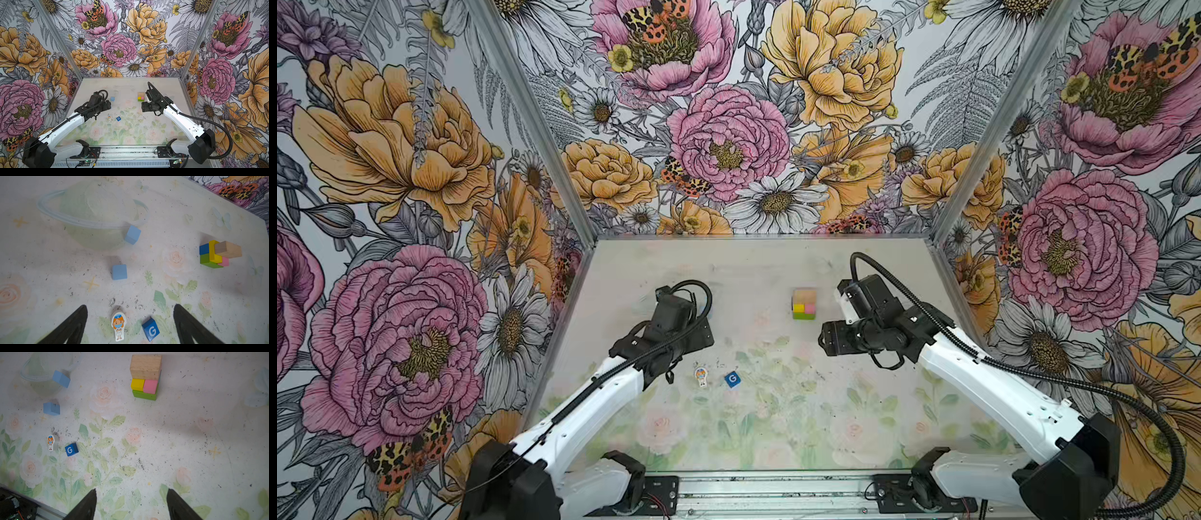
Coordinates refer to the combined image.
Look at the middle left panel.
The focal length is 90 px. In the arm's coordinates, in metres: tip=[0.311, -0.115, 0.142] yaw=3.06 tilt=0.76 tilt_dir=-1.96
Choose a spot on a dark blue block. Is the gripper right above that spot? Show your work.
Dark blue block: at (204, 249)
Going straight down, the gripper lands at: (114, 295)
Offset right in the image ≈ 0.284 m
Offset up in the image ≈ 0.126 m
Image right, in the arm's axes = (cos(yaw), sin(yaw)) = (cos(3.06), sin(3.06)) = (-0.997, 0.082)
Image up, in the arm's axes = (-sin(yaw), cos(yaw)) = (-0.082, -0.997)
Move = offset right × image right + offset up × image up = 0.284 × (-0.997, 0.082) + 0.126 × (-0.082, -0.997) = (-0.293, -0.102) m
Target = tip + move = (0.311, -0.115) + (-0.293, -0.102) = (0.018, -0.217) m
Length of the move = √((-0.293)² + (-0.102)²) = 0.310 m
Lined up (within 0.02 m)? 0.310 ≥ 0.02, so no
